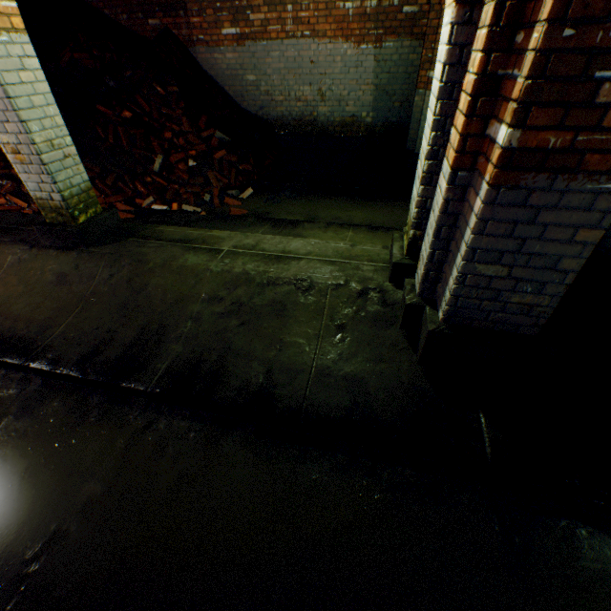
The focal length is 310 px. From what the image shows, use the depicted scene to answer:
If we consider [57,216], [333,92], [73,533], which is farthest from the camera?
[333,92]

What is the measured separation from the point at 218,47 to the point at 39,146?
5.01 meters

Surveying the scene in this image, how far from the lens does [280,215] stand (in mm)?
5301

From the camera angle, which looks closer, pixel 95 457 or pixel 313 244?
pixel 95 457

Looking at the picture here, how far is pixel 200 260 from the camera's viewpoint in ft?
10.7

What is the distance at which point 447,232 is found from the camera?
215 centimetres

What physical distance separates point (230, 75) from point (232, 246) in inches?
207

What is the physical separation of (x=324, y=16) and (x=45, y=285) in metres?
6.37

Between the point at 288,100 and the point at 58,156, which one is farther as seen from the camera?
the point at 288,100

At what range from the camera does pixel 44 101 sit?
2963mm

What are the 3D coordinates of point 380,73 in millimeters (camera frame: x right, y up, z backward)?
(1451, 4500, -5914)

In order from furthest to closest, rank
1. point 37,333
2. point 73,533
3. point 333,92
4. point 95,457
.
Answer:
point 333,92 → point 37,333 → point 95,457 → point 73,533

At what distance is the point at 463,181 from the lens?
1.93 m

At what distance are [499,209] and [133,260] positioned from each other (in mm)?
3365

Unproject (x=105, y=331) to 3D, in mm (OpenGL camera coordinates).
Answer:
(-1907, -250, -2912)

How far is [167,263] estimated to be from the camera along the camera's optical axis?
128 inches

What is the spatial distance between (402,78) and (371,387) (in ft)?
20.6

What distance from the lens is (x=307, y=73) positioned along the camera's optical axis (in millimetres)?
6188

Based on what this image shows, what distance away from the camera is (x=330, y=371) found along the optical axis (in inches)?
98.2

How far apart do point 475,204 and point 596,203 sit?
1.82 ft

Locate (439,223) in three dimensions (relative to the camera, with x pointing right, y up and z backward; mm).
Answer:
(934, 568, -2127)

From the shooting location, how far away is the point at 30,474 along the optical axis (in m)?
2.09

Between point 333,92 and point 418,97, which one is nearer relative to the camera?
point 418,97
